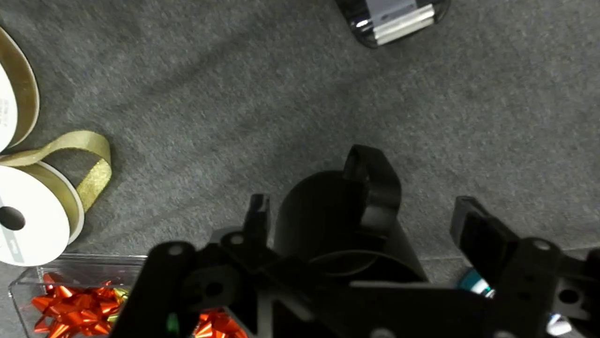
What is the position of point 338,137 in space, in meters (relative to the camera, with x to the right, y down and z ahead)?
(0.027, -0.023, 0.242)

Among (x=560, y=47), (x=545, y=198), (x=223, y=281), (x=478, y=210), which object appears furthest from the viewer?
(x=545, y=198)

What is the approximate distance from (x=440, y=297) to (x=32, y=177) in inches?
10.70

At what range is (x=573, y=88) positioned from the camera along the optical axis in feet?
0.736

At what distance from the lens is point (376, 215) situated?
15.8 cm

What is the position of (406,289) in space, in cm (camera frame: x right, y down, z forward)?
(2.9, 3.3, 9.5)

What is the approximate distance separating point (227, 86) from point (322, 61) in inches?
2.56

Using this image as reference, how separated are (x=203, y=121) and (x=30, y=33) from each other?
11.7 cm

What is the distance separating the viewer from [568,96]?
22.6cm

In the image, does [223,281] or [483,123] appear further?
[483,123]

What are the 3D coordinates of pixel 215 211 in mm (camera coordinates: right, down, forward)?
(-67, 32, 270)

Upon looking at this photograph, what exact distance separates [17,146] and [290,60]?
0.206 meters

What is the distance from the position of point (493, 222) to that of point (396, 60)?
127 mm

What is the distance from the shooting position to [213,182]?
25.9cm

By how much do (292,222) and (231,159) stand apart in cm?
7.2

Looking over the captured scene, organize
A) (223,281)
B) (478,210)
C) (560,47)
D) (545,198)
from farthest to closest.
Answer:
(545,198)
(560,47)
(478,210)
(223,281)

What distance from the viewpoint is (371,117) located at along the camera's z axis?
0.235 metres

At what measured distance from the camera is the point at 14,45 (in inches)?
8.64

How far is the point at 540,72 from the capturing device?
0.220 meters

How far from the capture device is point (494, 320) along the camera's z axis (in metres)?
0.073

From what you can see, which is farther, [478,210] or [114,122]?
[114,122]

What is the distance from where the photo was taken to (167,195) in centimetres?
26.6

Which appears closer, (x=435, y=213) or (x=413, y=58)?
(x=413, y=58)
